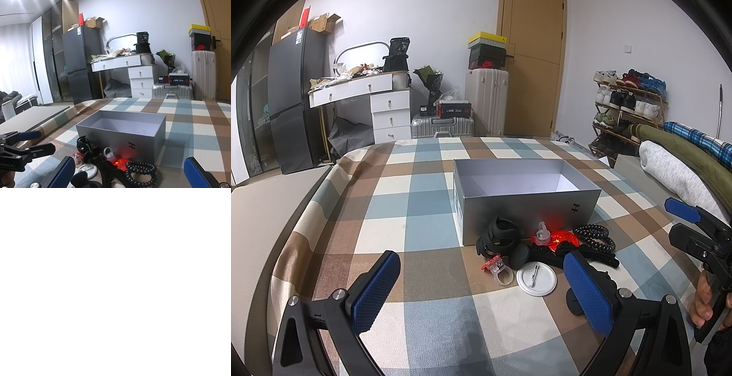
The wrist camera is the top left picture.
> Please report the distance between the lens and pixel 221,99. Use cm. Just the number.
161.0
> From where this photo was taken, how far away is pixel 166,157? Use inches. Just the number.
8.7
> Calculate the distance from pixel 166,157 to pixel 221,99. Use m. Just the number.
2.119
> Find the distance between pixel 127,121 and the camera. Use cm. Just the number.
32.7
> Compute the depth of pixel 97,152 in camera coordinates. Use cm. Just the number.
25.3
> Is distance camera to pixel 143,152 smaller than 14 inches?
Yes.
